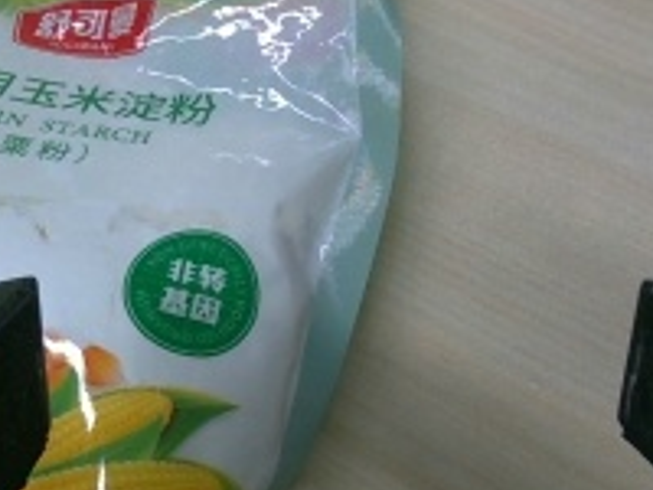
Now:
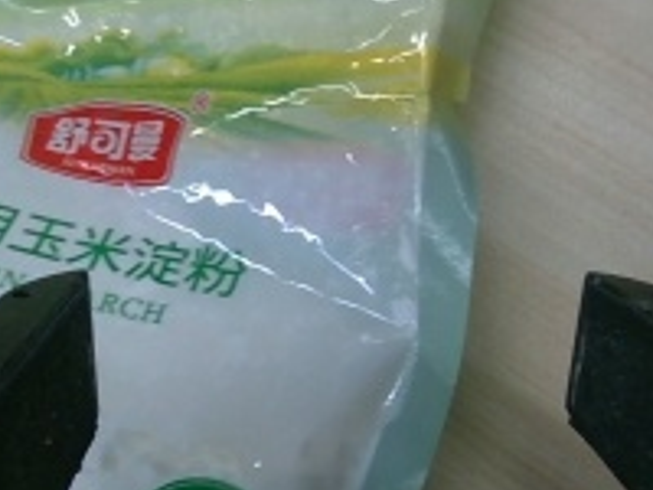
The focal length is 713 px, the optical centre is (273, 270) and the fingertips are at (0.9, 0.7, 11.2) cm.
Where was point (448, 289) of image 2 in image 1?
[380, 110]
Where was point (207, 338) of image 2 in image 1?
[188, 151]
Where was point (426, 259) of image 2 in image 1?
[362, 84]
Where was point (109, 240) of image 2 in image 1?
[96, 93]
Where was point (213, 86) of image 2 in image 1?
out of view
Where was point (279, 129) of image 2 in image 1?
out of view
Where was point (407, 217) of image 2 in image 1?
[345, 53]
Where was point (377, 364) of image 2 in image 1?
[331, 156]
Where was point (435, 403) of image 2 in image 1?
[379, 192]
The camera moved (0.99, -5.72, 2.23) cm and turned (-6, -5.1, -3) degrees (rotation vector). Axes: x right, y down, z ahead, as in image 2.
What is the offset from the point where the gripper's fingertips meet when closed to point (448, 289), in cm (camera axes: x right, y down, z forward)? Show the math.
Same point in image 1: (380, 110)
Lens distortion: small
Without the rotation = (380, 110) rotated by (6, 5.1, 3) degrees = (461, 33)
Shift in y = 33 − 289 = -256 px
Pixels from centre = 33 − 270 = -237 px
Depth = (focal length × move down − pixels from centre × move ahead) / shift = (713 × (-5.72) − (-237) × 2.23) / (-256) = (-4078.36 − (-528.51)) / (-256) = -3549.85 / (-256) = 13.9 cm
Right of the camera = (x − centre x) × depth / focal length = (448 − 273) × 13.9 / 713 = 3.4 cm
Down from the camera = (y − centre y) × depth / focal length = (289 − 270) × 13.9 / 713 = 0.4 cm
From the fingertips = (right, down, depth) − fingertips = (3.4, 0.4, 13.9) − (0.9, 0.7, 11.2) = (2.5, -0.3, 2.7) cm
Would the fingertips close on that exact spot? no
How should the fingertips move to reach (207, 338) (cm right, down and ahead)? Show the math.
Same point in image 1: (188, 151)
Lens distortion: small
Without the rotation = (188, 151) rotated by (6, 5.1, 3) degrees = (259, 71)
Shift in y = 71 − 338 = -267 px
Pixels from centre = 71 − 270 = -199 px
Depth = (focal length × move down − pixels from centre × move ahead) / shift = (713 × (-5.72) − (-199) × 2.23) / (-267) = (-4078.36 − (-443.77)) / (-267) = -3634.59 / (-267) = 13.6 cm
Right of the camera = (x − centre x) × depth / focal length = (207 − 273) × 13.6 / 713 = -1.3 cm
Down from the camera = (y − centre y) × depth / focal length = (338 − 270) × 13.6 / 713 = 1.3 cm
From the fingertips = (right, down, depth) − fingertips = (-1.3, 1.3, 13.6) − (0.9, 0.7, 11.2) = (-2.2, 0.6, 2.4) cm
Would the fingertips close on that exact spot? no
